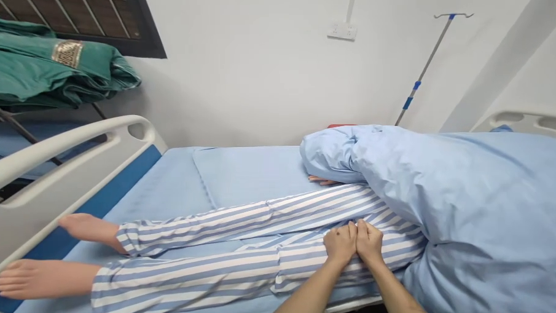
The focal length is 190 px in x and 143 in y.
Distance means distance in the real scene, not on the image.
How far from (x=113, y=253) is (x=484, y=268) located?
825 mm

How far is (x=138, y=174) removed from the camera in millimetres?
860

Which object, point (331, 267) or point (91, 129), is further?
point (91, 129)

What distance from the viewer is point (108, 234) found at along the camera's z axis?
1.687 ft

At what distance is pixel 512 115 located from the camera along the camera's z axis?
99.9cm

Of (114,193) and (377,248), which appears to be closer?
(377,248)

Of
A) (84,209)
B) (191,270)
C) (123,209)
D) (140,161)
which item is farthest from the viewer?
(140,161)

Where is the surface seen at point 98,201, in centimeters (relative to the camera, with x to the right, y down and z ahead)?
(-51.8, 18.1, 66.7)

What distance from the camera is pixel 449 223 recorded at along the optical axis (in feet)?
0.962

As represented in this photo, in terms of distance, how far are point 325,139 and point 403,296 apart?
1.989ft

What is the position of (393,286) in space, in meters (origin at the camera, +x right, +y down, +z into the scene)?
(0.211, 0.313, 0.292)

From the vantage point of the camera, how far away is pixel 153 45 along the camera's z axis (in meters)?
1.167

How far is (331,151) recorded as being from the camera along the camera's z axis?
2.165 ft

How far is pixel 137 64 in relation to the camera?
1.450m

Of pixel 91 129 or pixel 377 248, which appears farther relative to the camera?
pixel 91 129

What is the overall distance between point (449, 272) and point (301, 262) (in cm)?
29.4

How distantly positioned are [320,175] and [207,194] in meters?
0.441

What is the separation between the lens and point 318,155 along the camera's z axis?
711 millimetres

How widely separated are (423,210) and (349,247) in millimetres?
195

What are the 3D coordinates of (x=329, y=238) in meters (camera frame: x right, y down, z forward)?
(0.123, 0.253, 0.416)

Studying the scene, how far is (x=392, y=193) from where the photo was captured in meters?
0.426

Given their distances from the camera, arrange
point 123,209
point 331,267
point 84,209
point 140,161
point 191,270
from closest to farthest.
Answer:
point 331,267 → point 191,270 → point 84,209 → point 123,209 → point 140,161

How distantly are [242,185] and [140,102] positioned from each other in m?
1.215
